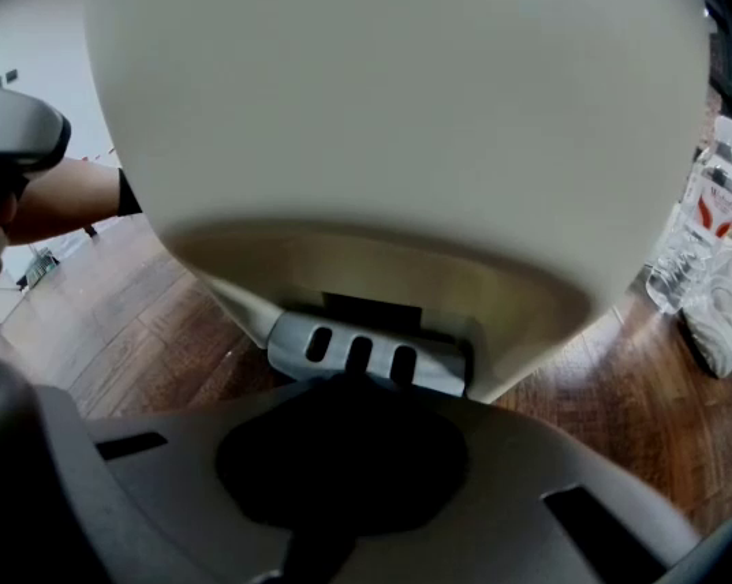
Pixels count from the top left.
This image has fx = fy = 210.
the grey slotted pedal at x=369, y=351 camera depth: 11.2cm
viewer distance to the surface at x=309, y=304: 12.4cm
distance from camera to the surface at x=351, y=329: 11.4cm
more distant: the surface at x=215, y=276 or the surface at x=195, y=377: the surface at x=195, y=377
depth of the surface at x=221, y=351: 13.3cm
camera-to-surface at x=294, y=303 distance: 12.2cm
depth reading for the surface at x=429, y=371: 10.8cm
